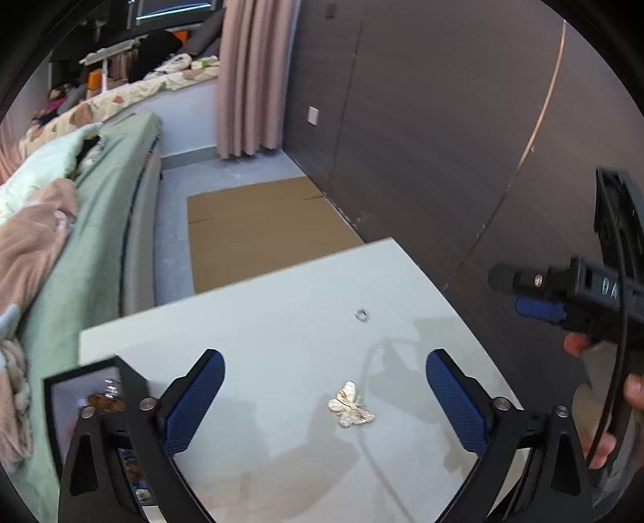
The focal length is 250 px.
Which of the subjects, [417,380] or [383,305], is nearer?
[417,380]

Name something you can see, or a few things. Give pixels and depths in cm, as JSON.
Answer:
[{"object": "pale white flat bench", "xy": [282, 314], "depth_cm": 24.9}]

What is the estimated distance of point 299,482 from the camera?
0.149m

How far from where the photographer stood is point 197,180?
47.40 inches

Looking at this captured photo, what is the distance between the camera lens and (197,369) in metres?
0.085

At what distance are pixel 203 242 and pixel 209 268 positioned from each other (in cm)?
15.2

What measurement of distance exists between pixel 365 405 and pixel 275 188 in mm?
1203

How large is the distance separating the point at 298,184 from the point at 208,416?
126.4 cm

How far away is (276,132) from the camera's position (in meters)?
1.354

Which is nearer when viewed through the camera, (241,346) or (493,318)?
(241,346)

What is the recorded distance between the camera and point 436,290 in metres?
0.296

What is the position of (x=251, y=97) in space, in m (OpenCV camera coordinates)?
(-0.404, -1.018, 1.069)

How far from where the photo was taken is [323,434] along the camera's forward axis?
180 millimetres

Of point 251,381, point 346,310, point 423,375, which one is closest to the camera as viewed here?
point 251,381

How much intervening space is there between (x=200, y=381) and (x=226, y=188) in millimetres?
1288

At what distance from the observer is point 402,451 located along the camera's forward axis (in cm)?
17.3

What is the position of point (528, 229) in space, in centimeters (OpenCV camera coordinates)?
(45.8, -11.3, 40.6)

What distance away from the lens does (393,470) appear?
0.161m
